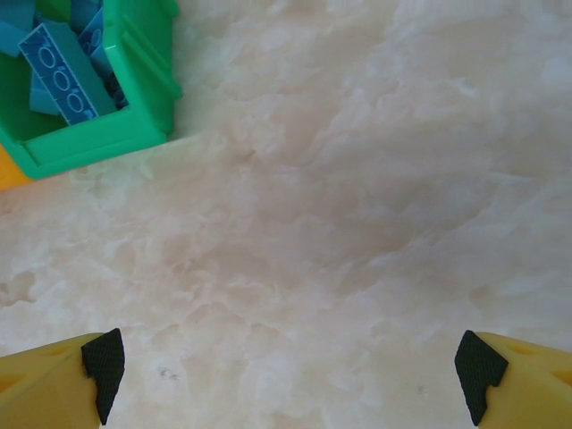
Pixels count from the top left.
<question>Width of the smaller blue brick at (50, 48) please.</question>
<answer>Close to 3.5 cm.</answer>
